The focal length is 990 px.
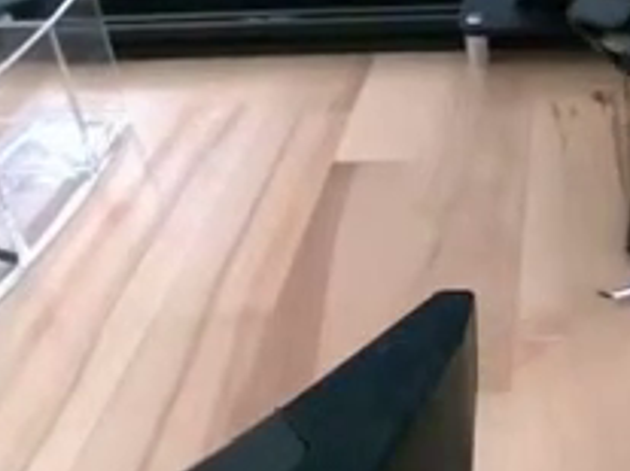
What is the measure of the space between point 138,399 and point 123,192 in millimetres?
142

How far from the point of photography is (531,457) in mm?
309

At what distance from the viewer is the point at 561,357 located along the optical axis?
342 mm

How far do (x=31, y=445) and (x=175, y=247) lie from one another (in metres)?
0.11

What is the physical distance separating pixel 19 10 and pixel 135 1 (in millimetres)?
65

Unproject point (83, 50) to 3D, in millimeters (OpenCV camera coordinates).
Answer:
(-129, -109, 609)

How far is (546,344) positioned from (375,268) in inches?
3.29

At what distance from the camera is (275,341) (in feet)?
1.24

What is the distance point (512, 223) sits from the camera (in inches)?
16.14

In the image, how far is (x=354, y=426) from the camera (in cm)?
7.6

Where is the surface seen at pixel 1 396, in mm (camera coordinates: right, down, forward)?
(-105, 55, 382)

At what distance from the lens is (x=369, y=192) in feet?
1.47

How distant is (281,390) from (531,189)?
0.15 metres

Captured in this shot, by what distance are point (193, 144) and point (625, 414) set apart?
10.77 inches

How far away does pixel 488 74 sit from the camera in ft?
1.72

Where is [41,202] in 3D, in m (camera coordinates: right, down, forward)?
(-0.118, -0.016, 0.483)

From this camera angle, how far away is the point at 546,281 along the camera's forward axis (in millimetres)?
376

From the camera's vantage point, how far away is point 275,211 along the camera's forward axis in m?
0.45
